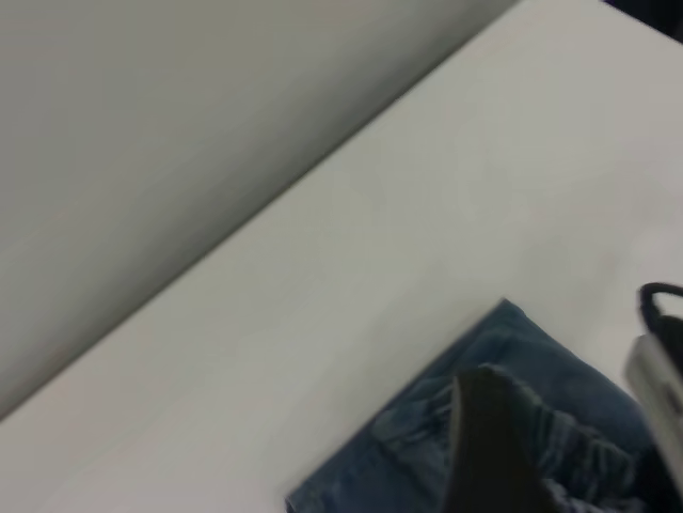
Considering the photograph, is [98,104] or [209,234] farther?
[209,234]

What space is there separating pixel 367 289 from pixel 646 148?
278mm

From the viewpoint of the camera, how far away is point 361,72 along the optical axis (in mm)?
641

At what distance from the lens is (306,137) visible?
635 mm

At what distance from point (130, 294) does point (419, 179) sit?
0.282 metres

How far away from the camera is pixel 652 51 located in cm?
64.6

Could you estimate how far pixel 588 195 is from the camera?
1.846 feet

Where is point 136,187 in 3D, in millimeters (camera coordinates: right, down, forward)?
(-168, -60, 517)

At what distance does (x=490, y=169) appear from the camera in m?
0.594

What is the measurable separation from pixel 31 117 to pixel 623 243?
445 mm

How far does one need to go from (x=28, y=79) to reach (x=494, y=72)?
43.7 centimetres

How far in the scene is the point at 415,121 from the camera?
2.112ft

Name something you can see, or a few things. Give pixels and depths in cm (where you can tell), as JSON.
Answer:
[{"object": "pants", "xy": [534, 353]}, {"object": "grey wall", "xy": [212, 159], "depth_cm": 55.8}]

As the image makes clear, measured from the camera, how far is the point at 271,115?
0.580 m

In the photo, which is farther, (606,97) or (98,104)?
(606,97)

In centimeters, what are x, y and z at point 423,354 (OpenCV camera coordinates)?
(5.7, 7.0, 50.3)

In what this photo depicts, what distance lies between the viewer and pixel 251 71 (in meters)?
0.536
